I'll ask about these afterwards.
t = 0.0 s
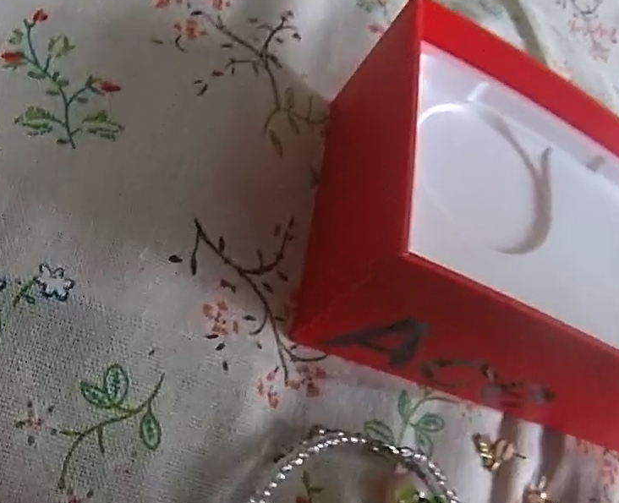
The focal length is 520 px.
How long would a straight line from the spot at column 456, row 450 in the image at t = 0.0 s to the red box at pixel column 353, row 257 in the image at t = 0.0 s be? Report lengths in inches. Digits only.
2.9
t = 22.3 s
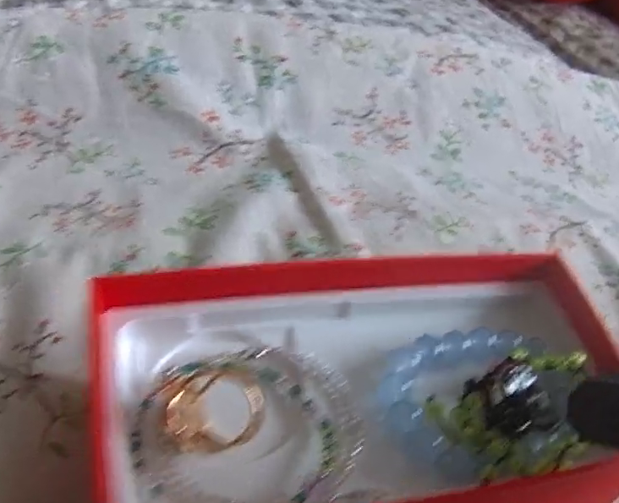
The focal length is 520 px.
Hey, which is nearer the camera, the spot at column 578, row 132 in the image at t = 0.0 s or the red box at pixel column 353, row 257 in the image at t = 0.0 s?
red box at pixel column 353, row 257 in the image at t = 0.0 s
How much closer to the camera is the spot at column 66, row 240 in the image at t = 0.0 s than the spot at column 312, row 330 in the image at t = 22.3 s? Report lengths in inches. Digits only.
3.0
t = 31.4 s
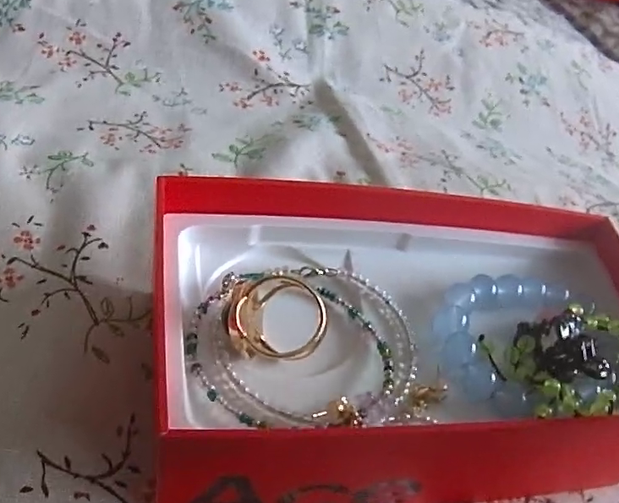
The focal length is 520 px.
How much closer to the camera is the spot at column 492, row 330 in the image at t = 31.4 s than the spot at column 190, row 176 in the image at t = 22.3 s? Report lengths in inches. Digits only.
6.4
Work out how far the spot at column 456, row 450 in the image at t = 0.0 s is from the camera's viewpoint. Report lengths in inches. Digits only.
7.0
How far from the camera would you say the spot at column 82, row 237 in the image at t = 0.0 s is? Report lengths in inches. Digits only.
5.6
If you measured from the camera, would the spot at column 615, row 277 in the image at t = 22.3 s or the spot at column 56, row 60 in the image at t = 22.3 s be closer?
spot at column 615, row 277 in the image at t = 22.3 s
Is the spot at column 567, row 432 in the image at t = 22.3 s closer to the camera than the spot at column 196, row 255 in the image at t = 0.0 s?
No
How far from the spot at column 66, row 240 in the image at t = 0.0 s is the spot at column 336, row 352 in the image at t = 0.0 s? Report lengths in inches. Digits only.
3.1
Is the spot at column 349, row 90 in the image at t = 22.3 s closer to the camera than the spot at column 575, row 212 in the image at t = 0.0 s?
No
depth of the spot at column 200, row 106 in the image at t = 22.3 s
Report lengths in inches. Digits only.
15.6
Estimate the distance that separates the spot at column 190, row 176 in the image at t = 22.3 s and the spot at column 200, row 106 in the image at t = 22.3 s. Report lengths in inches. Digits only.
2.4
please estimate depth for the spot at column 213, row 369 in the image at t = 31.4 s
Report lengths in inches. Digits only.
6.7
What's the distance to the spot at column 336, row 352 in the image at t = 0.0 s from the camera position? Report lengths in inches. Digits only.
6.7
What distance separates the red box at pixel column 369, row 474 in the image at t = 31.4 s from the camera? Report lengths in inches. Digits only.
6.4
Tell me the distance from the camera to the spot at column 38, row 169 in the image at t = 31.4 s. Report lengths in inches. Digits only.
10.3
